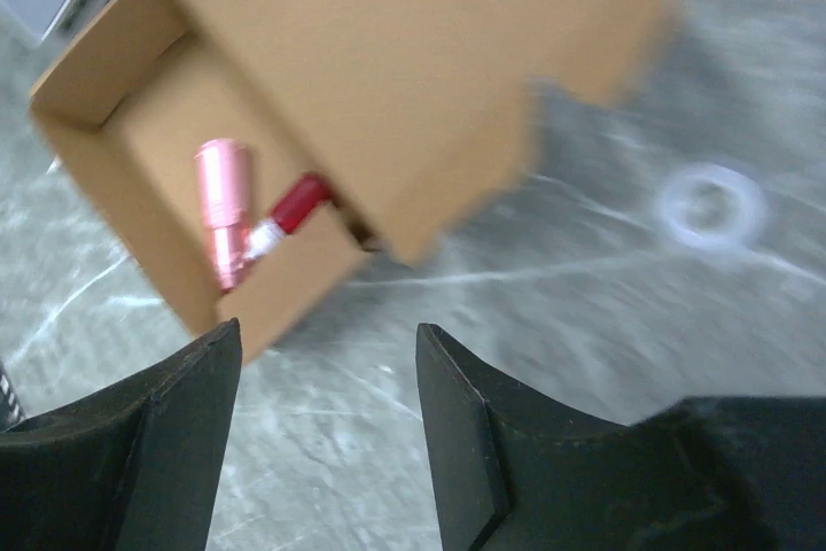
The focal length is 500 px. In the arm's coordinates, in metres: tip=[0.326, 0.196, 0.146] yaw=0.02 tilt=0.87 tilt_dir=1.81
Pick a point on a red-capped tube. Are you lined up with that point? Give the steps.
Red-capped tube: pixel (310, 192)
Spot straight below the gripper: (397, 301)
Gap right in the image ≈ -0.044 m
Gap up in the image ≈ 0.059 m
Image right, in the arm's axes = (cos(yaw), sin(yaw)) = (cos(0.02), sin(0.02)) = (1.000, 0.020)
Image up, in the arm's axes = (-sin(yaw), cos(yaw)) = (-0.020, 1.000)
Move = gap right × image right + gap up × image up = -0.044 × (1.000, 0.020) + 0.059 × (-0.020, 1.000) = (-0.045, 0.058) m
Target = tip + move = (0.326, 0.196) + (-0.045, 0.058) = (0.281, 0.254) m
Distance to move = √((-0.045)² + 0.058²) = 0.073 m
Lined up (within 0.02 m)? 0.073 ≥ 0.02, so no
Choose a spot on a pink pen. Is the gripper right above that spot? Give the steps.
Pink pen: pixel (223, 155)
Spot straight below the gripper: (397, 301)
Gap right in the image ≈ -0.097 m
Gap up in the image ≈ 0.082 m
Image right, in the arm's axes = (cos(yaw), sin(yaw)) = (cos(0.02), sin(0.02)) = (1.000, 0.020)
Image up, in the arm's axes = (-sin(yaw), cos(yaw)) = (-0.020, 1.000)
Move = gap right × image right + gap up × image up = -0.097 × (1.000, 0.020) + 0.082 × (-0.020, 1.000) = (-0.099, 0.080) m
Target = tip + move = (0.326, 0.196) + (-0.099, 0.080) = (0.227, 0.276) m
Distance to move = √((-0.099)² + 0.080²) = 0.127 m
Lined up (within 0.02 m)? 0.127 ≥ 0.02, so no
